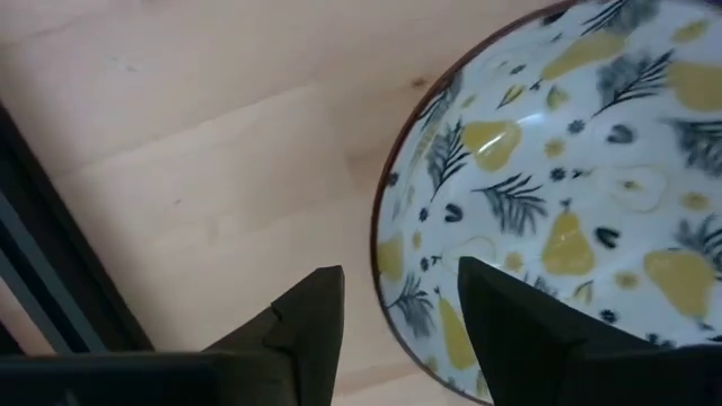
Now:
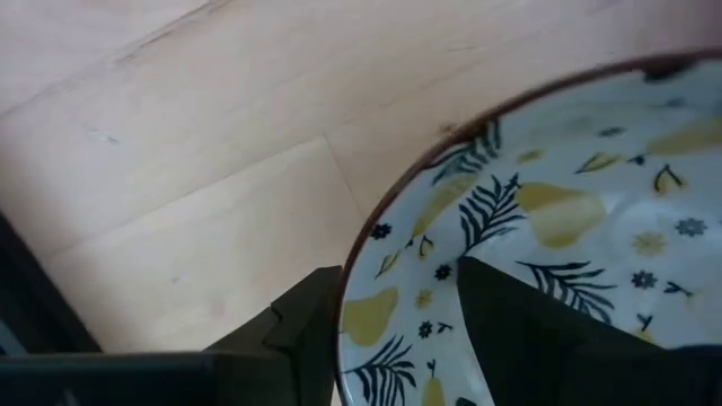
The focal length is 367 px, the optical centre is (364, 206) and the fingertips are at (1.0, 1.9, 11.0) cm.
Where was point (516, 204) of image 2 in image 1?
[462, 144]
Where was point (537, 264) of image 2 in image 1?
[486, 187]
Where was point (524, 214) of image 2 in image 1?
[469, 151]
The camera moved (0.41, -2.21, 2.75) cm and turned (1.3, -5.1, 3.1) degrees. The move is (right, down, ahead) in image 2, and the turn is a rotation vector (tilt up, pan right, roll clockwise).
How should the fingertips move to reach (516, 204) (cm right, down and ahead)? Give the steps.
In image 1: (462, 144)
Lens distortion: small
Corrected for the turn = (462, 144) rotated by (-1.3, 5.1, -3.1) degrees = (494, 145)
Shift in y = 145 - 204 = -59 px
Pixels from centre = 145 - 206 = -61 px
Depth = (focal length * move down - pixels from centre * move ahead) / shift = (367 * (-2.21) - (-61) * 2.75) / (-59) = (-811.07 - (-167.75)) / (-59) = -643.32 / (-59) = 10.9 cm
Right of the camera = (x - centre x) * depth / focal length = (516 - 364) * 10.9 / 367 = 4.5 cm
Down from the camera = (y - centre y) * depth / focal length = (204 - 206) * 10.9 / 367 = -0.1 cm
Offset = (right, down, depth) - fingertips = (4.5, -0.1, 10.9) - (1.0, 1.9, 11.0) = (3.5, -2.0, -0.1) cm
Is that point where the fingertips would close? no
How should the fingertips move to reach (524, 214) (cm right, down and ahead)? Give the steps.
In image 1: (469, 151)
Lens distortion: small
Corrected for the turn = (469, 151) rotated by (-1.3, 5.1, -3.1) degrees = (502, 151)
Shift in y = 151 - 214 = -63 px
Pixels from centre = 151 - 206 = -55 px
Depth = (focal length * move down - pixels from centre * move ahead) / shift = (367 * (-2.21) - (-55) * 2.75) / (-63) = (-811.07 - (-151.25)) / (-63) = -659.82 / (-63) = 10.5 cm
Right of the camera = (x - centre x) * depth / focal length = (524 - 364) * 10.5 / 367 = 4.6 cm
Down from the camera = (y - centre y) * depth / focal length = (214 - 206) * 10.5 / 367 = 0.2 cm
Offset = (right, down, depth) - fingertips = (4.6, 0.2, 10.5) - (1.0, 1.9, 11.0) = (3.6, -1.7, -0.5) cm
Is that point where the fingertips would close? maybe
